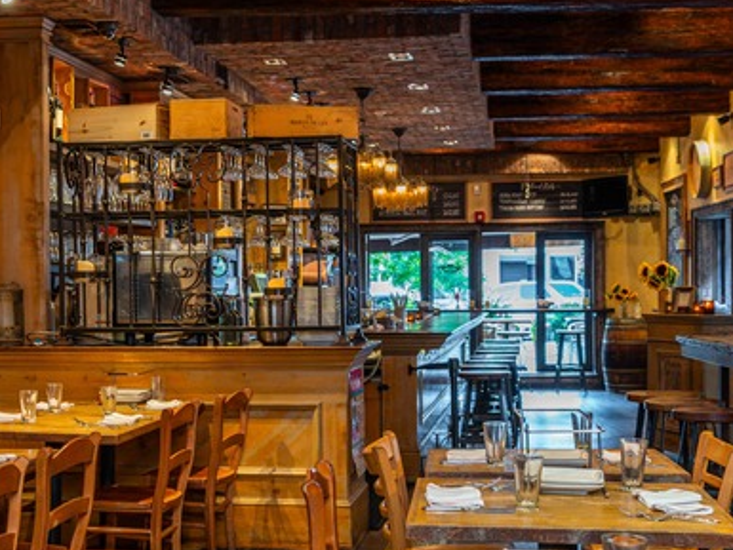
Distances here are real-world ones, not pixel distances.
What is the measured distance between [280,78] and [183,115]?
2384mm

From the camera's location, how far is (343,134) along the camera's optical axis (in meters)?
6.70

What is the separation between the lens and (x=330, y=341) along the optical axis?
250 inches

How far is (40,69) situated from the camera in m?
6.21

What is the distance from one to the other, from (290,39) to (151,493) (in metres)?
3.51

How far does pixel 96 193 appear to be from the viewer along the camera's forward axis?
691 cm

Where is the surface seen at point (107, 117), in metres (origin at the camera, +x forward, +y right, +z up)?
(6.64, -1.57, 0.96)

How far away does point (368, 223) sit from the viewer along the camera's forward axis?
624 inches

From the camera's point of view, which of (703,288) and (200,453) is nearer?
(200,453)

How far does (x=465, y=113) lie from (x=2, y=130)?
18.6 ft

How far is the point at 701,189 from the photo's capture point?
42.0 feet

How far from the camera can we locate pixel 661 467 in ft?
12.6

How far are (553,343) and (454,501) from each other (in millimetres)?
12732

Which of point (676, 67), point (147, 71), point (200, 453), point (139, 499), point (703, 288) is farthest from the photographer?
point (703, 288)

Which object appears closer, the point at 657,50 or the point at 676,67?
the point at 657,50

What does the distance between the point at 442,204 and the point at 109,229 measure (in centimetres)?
896

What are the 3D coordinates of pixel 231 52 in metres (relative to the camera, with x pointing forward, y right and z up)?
(7.94, -0.98, 1.62)

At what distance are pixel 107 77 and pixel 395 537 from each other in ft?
17.5

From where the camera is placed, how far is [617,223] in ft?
51.5

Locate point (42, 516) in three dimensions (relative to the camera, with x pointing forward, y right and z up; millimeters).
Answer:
(3828, -1123, -839)

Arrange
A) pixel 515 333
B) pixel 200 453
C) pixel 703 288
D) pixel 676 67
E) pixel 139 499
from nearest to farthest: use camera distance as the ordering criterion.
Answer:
pixel 139 499 < pixel 200 453 < pixel 676 67 < pixel 703 288 < pixel 515 333

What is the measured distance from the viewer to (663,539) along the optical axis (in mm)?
2890
